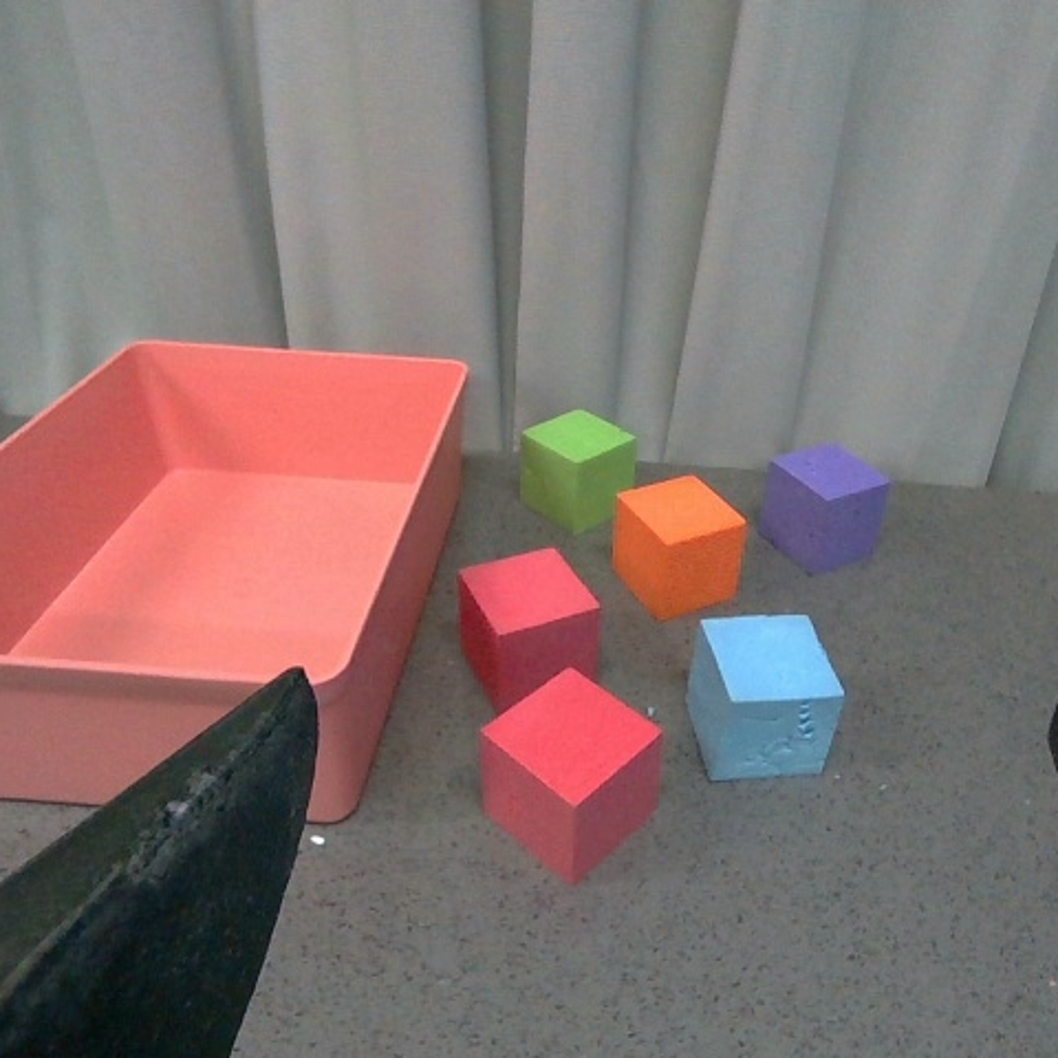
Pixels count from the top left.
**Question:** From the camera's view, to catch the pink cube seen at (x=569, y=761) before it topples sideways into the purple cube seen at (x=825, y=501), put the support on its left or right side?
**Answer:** right

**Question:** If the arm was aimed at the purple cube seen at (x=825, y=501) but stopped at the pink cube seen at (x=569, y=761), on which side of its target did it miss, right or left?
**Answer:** left

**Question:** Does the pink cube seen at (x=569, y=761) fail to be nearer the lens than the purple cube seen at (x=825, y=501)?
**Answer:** no

